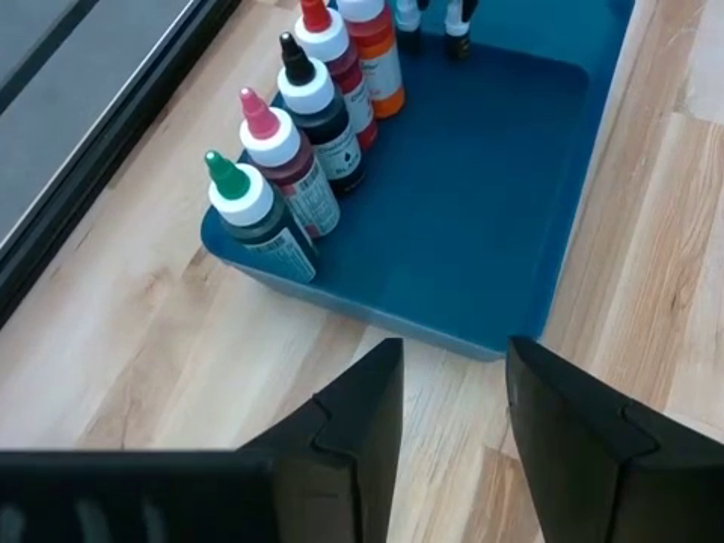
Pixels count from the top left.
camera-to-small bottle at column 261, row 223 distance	9.4 inches
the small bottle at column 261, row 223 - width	1.2 inches
